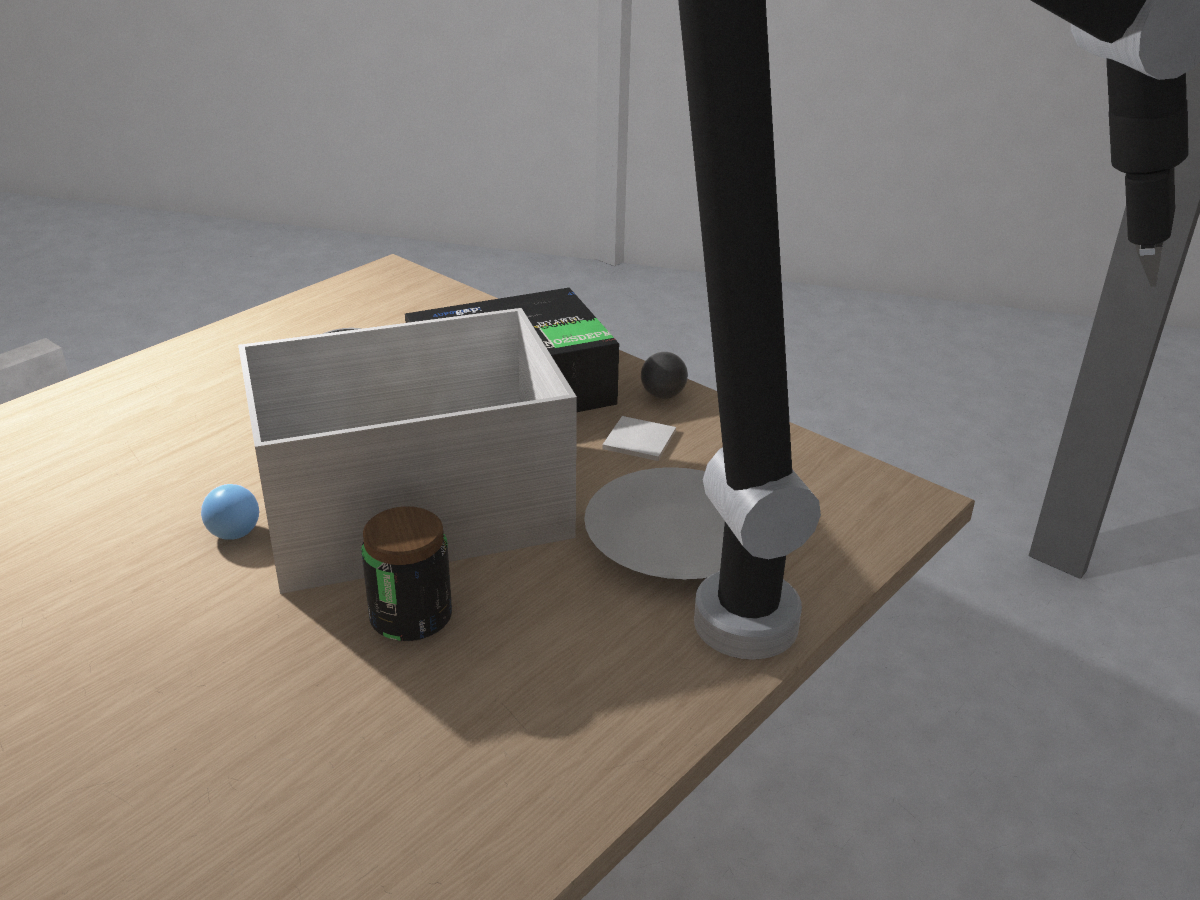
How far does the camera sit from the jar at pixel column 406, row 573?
1.03 m
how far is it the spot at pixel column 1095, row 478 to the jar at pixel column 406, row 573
1.75 m
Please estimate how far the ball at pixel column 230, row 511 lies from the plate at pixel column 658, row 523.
0.44 m
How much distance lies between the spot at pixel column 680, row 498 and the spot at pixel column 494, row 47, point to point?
2.59 m
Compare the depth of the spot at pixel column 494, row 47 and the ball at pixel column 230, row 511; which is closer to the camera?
the ball at pixel column 230, row 511
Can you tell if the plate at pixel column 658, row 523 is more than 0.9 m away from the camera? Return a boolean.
true
